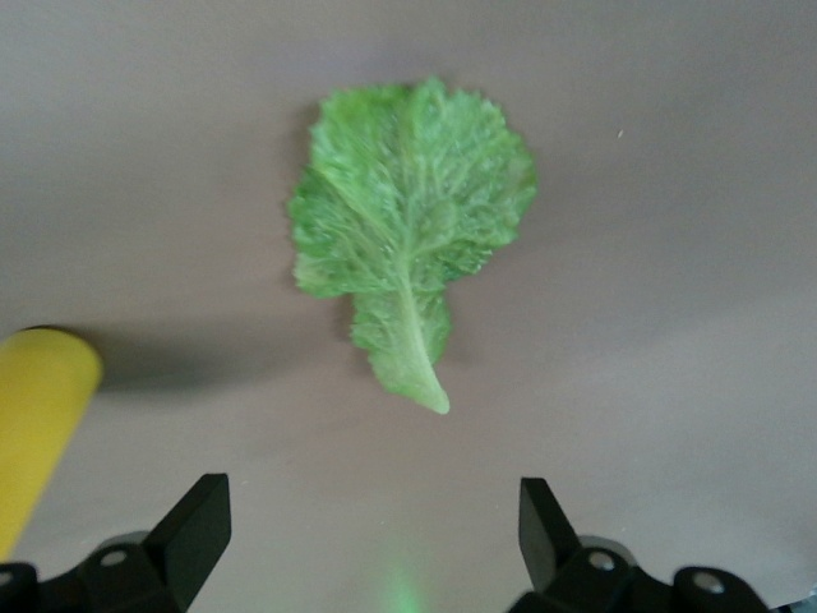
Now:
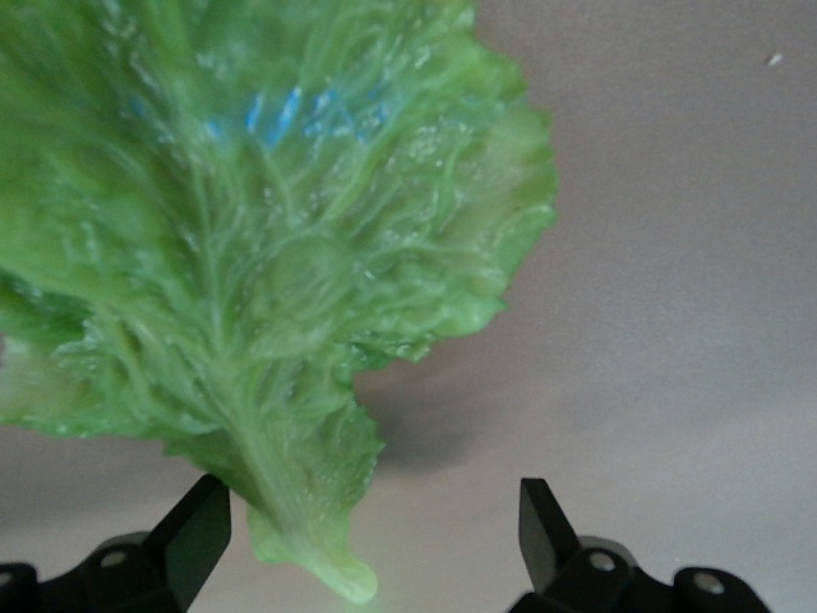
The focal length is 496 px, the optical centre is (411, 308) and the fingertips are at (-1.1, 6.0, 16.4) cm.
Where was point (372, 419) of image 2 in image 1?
[448, 312]
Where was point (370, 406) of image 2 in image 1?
[448, 304]
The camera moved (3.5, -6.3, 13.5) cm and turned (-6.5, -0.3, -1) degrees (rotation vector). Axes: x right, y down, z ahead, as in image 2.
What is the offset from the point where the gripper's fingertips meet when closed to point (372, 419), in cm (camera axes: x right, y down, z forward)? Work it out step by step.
Match in image 1: (448, 312)
Lens distortion: small
Without the rotation = (448, 312) rotated by (6.5, 0.3, 1) degrees = (451, 256)
Disparity in y = 256 - 419 = -163 px
Pixels from centre = 256 - 308 = -52 px
Depth = (focal length × move down - pixels from centre × move ahead) / disparity = (496 × (-6.3) - (-52) × 13.5) / (-163) = (-3124.8 - (-702)) / (-163) = -2422.8 / (-163) = 14.9 cm
Right of the camera = (x - centre x) × depth / focal length = (372 - 411) × 14.9 / 496 = -1.2 cm
Down from the camera = (y - centre y) × depth / focal length = (419 - 308) × 14.9 / 496 = 3.3 cm
Offset = (right, down, depth) - fingertips = (-1.2, 3.3, 14.9) - (-1.1, 6.0, 16.4) = (-0.1, -2.7, -1.5) cm
Between the fingers? no
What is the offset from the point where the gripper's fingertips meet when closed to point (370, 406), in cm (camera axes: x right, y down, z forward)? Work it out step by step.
Match in image 1: (448, 304)
Lens distortion: small
Without the rotation = (448, 304) rotated by (6.5, 0.3, 1) degrees = (451, 248)
Disparity in y = 248 - 406 = -158 px
Pixels from centre = 248 - 308 = -60 px
Depth = (focal length × move down - pixels from centre × move ahead) / disparity = (496 × (-6.3) - (-60) × 13.5) / (-158) = (-3124.8 - (-810)) / (-158) = -2314.8 / (-158) = 14.7 cm
Right of the camera = (x - centre x) × depth / focal length = (370 - 411) × 14.7 / 496 = -1.2 cm
Down from the camera = (y - centre y) × depth / focal length = (406 - 308) × 14.7 / 496 = 2.9 cm
Offset = (right, down, depth) - fingertips = (-1.2, 2.9, 14.7) - (-1.1, 6.0, 16.4) = (-0.1, -3.1, -1.7) cm
Between the fingers? no
